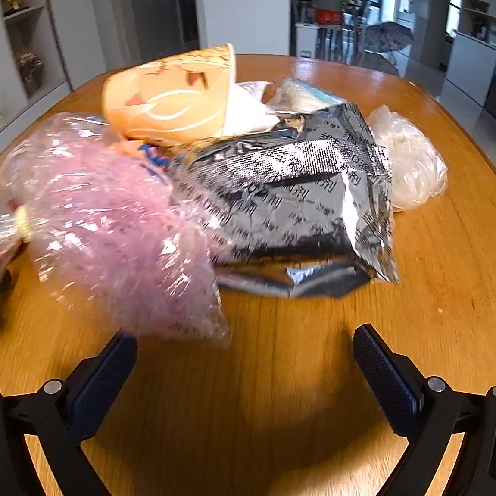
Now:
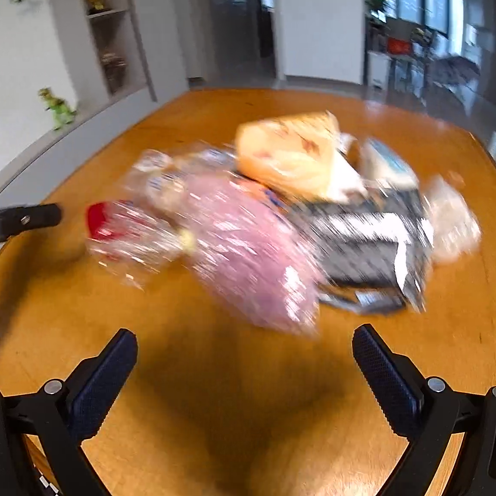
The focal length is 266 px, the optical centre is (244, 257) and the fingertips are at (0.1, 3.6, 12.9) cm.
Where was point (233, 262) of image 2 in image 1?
[83, 241]
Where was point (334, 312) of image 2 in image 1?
[255, 302]
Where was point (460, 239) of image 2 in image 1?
[425, 174]
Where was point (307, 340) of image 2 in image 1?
[213, 346]
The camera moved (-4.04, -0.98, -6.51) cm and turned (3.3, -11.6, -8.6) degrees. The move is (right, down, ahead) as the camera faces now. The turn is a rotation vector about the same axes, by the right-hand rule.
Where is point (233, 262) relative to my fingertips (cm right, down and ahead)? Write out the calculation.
Match in image 1: (83, 241)
Lens distortion: too large to triangulate
Estimated depth ~ 18.2 cm
Right of the camera = (x - centre x) * depth / focal length = (233 - 244) * 18.2 / 266 = -0.8 cm
Down from the camera = (y - centre y) * depth / focal length = (262 - 257) * 18.2 / 266 = 0.3 cm
Offset = (right, down, depth) - fingertips = (-0.8, 0.3, 18.2) - (0.1, 3.6, 12.9) = (-0.9, -3.3, 5.3) cm
Between the fingers? no
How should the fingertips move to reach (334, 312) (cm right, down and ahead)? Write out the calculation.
Match in image 1: (255, 302)
Lens distortion: too large to triangulate
Estimated depth ~ 19.2 cm
Right of the camera ~ 6.9 cm
Down from the camera ~ 4.2 cm
Offset = (right, down, depth) - fingertips = (6.9, 4.2, 19.2) - (0.1, 3.6, 12.9) = (6.8, 0.6, 6.3) cm
Between the fingers? no
